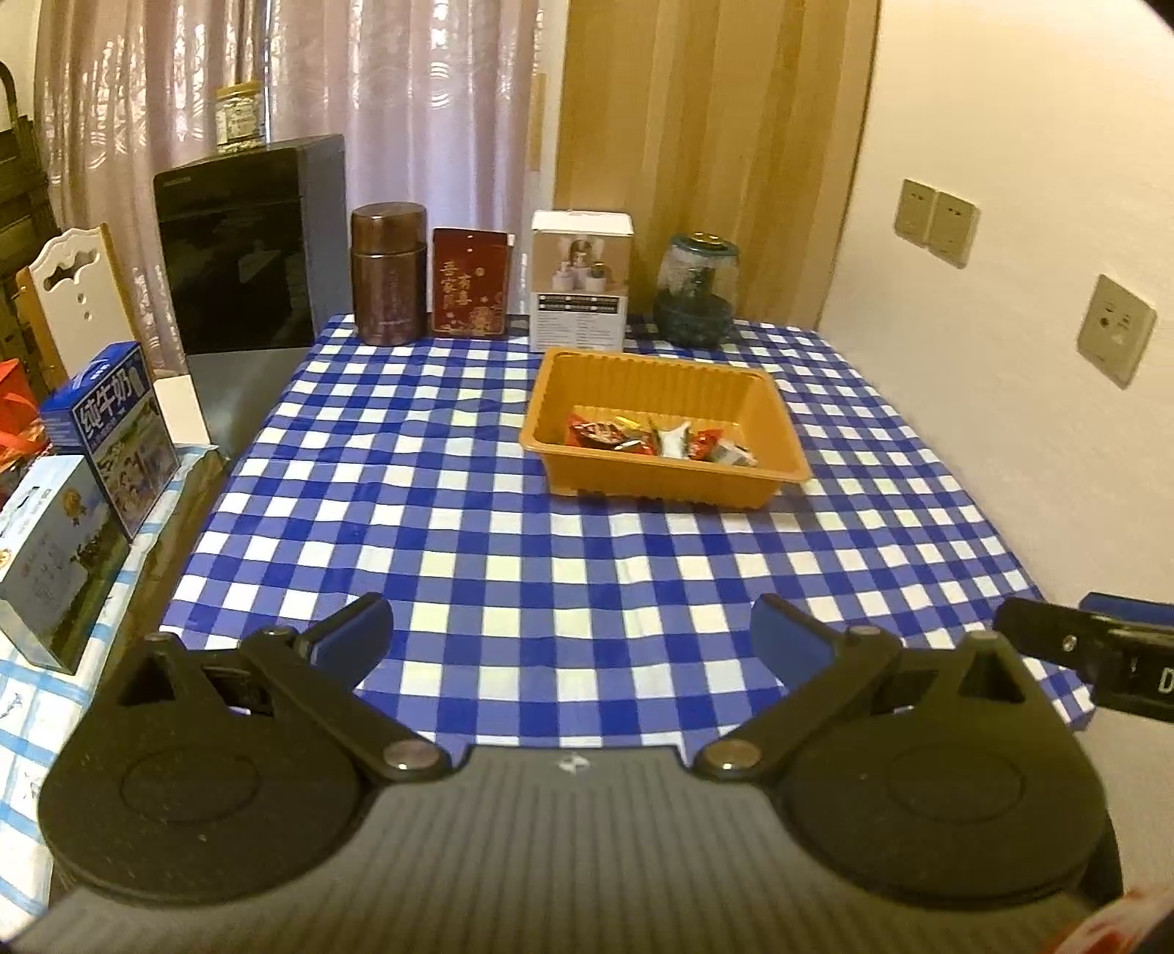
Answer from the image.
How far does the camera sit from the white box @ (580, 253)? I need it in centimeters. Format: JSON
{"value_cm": 68.1}

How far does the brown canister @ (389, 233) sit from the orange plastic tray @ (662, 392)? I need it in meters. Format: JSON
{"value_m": 0.419}

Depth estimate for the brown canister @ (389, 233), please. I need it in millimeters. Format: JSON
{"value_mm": 662}

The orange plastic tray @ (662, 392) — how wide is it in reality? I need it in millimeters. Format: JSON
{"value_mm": 272}

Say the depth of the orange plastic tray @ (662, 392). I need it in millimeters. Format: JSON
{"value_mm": 648}

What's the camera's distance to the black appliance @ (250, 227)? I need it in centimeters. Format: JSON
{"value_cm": 77.5}

